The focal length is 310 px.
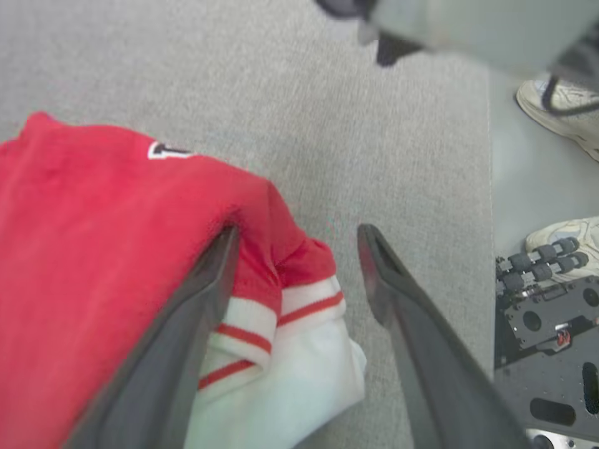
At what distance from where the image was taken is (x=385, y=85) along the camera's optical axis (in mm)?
245

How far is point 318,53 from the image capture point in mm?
241

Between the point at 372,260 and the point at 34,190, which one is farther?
the point at 34,190

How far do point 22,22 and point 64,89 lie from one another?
89 millimetres

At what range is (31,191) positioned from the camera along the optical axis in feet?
0.400

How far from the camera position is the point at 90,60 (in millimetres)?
194

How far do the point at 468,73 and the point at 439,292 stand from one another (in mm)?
214

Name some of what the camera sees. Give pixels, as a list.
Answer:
- dark metal plate (573, 363)

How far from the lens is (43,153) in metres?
0.126

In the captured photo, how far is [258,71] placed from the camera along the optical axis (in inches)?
8.60

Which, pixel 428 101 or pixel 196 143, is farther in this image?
pixel 428 101

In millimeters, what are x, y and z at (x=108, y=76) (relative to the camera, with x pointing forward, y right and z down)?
(190, -127, -99)

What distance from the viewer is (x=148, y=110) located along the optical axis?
7.23 inches

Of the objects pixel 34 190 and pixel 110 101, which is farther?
pixel 110 101

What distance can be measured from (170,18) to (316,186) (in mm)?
181

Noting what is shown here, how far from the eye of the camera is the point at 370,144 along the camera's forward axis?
216 mm

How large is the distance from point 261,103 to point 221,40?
70 millimetres

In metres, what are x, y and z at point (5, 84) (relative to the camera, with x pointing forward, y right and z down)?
(0.174, -0.186, -0.089)
